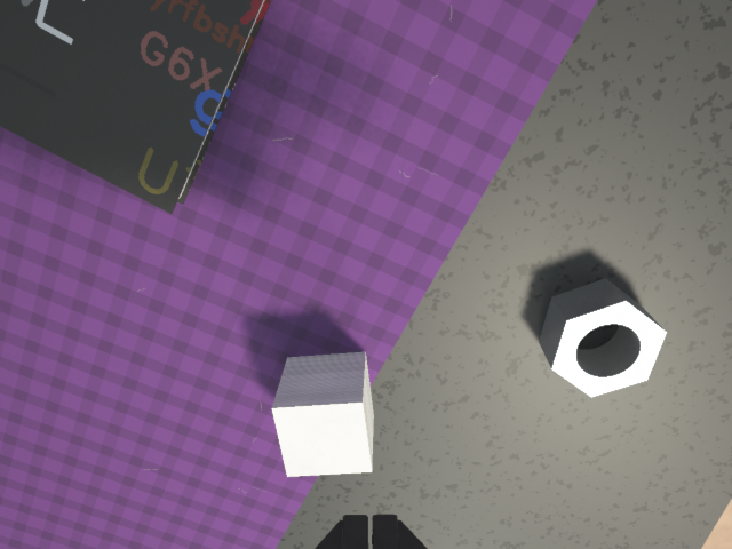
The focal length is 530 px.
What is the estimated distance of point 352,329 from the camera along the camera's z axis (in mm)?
190

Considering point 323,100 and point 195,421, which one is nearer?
point 323,100

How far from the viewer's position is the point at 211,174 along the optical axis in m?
0.168

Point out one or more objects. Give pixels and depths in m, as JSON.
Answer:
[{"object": "nut", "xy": [610, 357], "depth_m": 0.183}, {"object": "cube", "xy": [325, 414], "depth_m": 0.170}]

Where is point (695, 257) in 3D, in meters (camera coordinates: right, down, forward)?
(0.109, -0.005, 0.174)

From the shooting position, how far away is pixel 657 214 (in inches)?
6.65

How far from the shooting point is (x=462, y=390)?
200 mm

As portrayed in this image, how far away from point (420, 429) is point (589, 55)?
0.143 m

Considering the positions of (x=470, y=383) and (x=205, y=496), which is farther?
(x=205, y=496)

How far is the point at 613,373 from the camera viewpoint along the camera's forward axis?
17.6 cm

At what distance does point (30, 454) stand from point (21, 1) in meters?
0.176

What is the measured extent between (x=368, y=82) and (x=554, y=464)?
164 mm

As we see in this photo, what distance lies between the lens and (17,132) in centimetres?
15.4

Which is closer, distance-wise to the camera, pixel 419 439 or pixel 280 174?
pixel 280 174

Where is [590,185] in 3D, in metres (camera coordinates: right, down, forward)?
(0.071, -0.028, 0.166)

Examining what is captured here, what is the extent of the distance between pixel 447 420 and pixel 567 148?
0.110m

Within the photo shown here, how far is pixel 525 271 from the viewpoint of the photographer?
0.179 meters

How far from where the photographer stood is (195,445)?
216 mm
